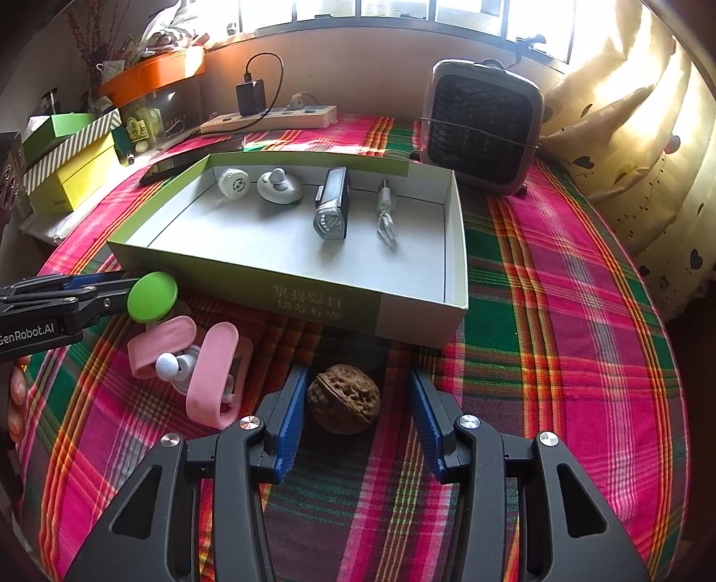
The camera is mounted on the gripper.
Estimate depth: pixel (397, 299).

Pixel (397, 299) sits about 4.4 in away.

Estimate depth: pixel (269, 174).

Pixel (269, 174) sits about 8.2 in away.

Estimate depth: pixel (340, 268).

Pixel (340, 268) sits about 6.7 in away.

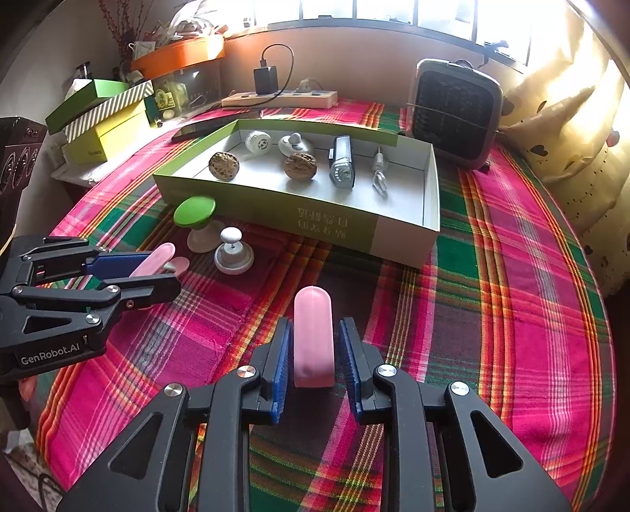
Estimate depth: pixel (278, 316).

Pixel (278, 316) sits about 5.3 in away.

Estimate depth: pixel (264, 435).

Pixel (264, 435) sits about 3.7 in away.

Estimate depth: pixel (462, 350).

Pixel (462, 350) sits about 4.6 in away.

